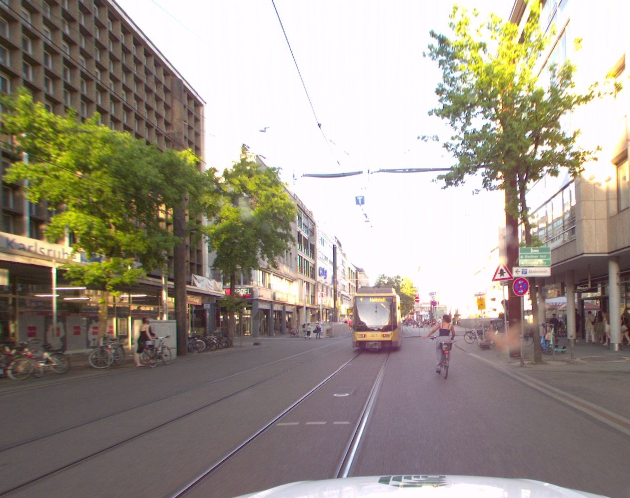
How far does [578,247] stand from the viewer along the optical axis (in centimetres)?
1504

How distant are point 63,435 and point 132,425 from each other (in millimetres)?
851

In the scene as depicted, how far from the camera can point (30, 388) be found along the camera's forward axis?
11.2 m

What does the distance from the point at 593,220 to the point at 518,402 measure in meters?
11.5

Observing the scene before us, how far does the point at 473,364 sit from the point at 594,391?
6066mm

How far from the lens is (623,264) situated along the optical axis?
16.8 metres

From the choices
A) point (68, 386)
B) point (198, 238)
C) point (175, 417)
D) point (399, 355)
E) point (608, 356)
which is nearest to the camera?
point (175, 417)

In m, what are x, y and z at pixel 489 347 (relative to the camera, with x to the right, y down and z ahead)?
(9.26, 5.03, 20.01)

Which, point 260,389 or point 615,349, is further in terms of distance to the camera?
point 615,349

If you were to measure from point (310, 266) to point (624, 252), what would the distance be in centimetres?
5609

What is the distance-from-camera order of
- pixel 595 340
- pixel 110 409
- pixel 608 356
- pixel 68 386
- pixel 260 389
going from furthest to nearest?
pixel 595 340 → pixel 608 356 → pixel 68 386 → pixel 260 389 → pixel 110 409

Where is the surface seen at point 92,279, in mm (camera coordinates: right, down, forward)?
(-6834, 1131, 15135)

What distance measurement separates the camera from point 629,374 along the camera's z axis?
8.70m

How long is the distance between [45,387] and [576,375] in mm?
13400

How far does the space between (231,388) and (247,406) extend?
2.66m

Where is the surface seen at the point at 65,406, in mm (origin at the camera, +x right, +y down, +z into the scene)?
(-4610, 3033, 8707)

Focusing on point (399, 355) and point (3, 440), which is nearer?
point (3, 440)

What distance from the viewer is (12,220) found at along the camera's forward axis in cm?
2143

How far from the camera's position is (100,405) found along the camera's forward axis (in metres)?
8.81

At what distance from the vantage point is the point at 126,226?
1873 centimetres

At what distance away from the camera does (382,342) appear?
19.7 m

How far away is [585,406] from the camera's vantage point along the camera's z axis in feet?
20.2
